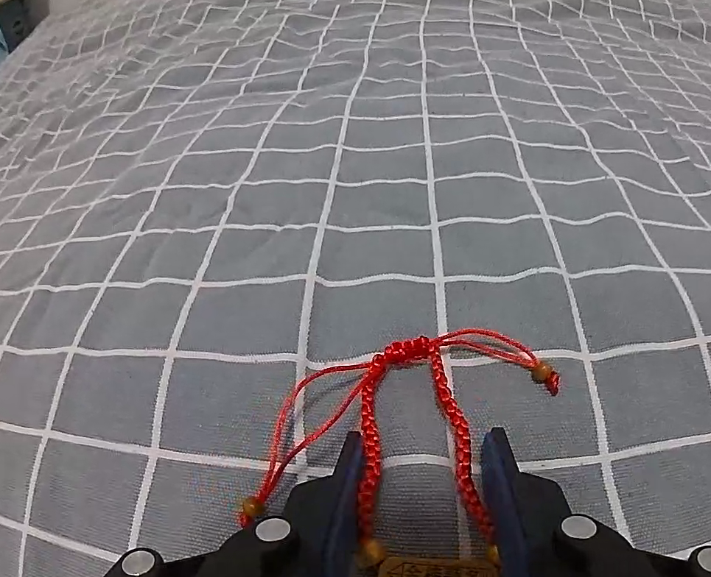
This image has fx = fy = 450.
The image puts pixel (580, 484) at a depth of 0.11 m.
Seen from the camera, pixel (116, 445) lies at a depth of 0.13 m.
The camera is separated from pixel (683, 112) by 0.28 m.
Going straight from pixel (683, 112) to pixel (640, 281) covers 0.25 m.
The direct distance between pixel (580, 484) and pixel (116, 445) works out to 0.15 m.
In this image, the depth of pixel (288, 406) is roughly 0.13 m.
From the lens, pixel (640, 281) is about 0.16 m away.
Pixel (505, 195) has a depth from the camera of 0.20 m.
